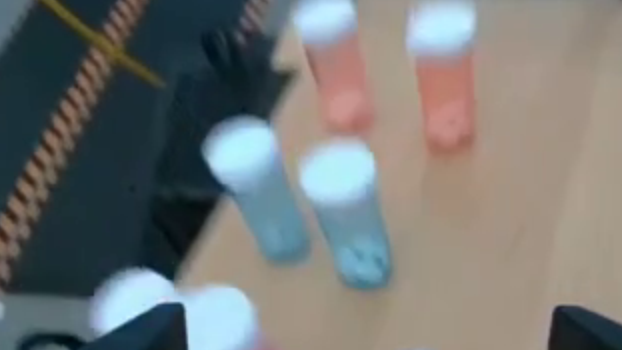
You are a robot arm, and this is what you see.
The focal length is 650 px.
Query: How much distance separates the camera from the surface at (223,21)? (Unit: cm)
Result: ~215.2 cm
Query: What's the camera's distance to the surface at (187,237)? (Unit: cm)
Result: ~50.2 cm
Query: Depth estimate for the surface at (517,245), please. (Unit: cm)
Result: ~25.4 cm
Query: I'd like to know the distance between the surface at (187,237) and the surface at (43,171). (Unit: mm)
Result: ~1523 mm
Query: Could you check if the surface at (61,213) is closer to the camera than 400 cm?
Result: yes
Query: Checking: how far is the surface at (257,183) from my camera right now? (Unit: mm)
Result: ~236 mm
